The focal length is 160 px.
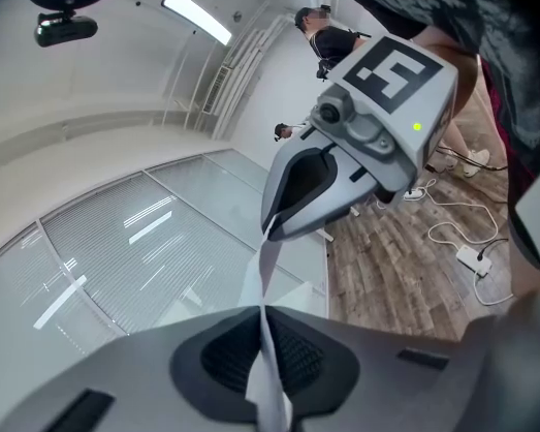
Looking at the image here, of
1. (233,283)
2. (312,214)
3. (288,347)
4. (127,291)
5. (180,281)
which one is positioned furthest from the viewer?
(233,283)

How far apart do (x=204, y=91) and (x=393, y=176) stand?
334.3 cm

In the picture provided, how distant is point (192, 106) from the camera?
2.273 m

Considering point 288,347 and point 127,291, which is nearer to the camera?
point 288,347

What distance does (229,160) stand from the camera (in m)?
2.378

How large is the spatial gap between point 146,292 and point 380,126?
3.144 feet

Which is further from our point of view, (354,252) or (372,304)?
(354,252)

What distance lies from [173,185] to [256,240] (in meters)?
0.901

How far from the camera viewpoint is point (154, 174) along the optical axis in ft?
3.987

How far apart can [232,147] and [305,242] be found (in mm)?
2351

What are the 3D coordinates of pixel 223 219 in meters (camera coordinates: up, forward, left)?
(-0.028, 1.300, 0.398)

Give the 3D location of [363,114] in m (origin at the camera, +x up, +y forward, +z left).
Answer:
(0.087, 0.111, -0.080)

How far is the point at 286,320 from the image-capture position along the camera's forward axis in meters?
0.072

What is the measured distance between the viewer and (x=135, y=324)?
453 mm

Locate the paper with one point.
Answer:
[262,288]

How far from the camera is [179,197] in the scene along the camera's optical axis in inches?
46.66

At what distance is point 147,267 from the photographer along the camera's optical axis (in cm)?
67.3

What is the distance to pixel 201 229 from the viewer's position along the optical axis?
1.089m
